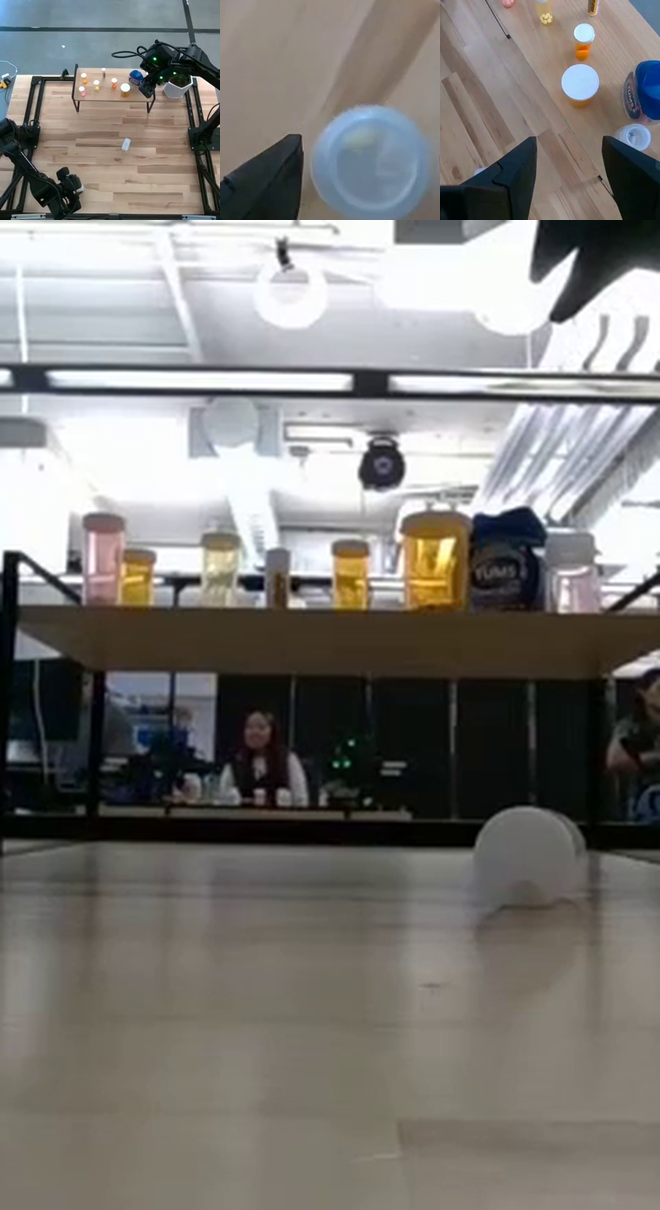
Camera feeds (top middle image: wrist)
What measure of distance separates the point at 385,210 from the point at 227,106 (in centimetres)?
9.2

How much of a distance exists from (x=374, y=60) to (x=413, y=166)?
80 mm

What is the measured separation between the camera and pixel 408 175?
0.095m

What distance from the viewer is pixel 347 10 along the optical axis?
16.9 centimetres

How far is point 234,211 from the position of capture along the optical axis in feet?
0.210

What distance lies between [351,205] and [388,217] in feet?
0.033

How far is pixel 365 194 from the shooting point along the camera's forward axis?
0.097 m

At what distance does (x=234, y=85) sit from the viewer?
16.2 centimetres

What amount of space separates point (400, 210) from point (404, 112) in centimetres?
7.4

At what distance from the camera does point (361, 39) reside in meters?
0.167

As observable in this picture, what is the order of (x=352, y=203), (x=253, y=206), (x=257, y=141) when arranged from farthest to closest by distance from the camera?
(x=257, y=141) > (x=352, y=203) > (x=253, y=206)

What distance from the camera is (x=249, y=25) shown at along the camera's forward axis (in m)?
0.166

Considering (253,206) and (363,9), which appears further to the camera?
(363,9)

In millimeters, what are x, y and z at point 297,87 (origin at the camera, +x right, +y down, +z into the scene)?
(-14, -10, 163)

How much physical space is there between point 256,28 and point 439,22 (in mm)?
87

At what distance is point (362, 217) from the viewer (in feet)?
0.320

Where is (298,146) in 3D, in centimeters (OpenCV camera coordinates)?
(-0.8, 1.0, 9.9)

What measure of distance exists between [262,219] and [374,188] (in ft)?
0.120

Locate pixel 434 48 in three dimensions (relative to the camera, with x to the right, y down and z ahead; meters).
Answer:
(0.050, -0.029, 0.168)

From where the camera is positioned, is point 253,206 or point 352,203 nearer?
point 253,206

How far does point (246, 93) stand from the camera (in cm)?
16.1

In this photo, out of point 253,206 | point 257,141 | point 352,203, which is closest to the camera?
point 253,206
